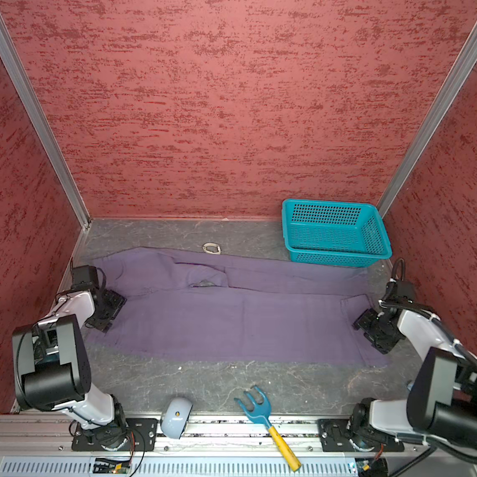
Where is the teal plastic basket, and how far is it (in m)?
(343, 233), 1.202 m
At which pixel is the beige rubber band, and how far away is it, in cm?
(211, 250), 114.7 cm
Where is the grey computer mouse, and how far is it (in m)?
(176, 414), 0.698 m
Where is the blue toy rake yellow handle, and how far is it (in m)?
(262, 412), 0.772 m
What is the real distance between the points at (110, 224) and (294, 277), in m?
0.747
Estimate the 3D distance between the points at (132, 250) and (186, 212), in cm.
27.7
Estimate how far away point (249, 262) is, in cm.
108.5
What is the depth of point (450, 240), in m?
0.875
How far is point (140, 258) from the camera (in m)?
1.098
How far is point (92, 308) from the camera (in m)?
0.671
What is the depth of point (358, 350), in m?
0.893
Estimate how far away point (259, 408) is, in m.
0.776
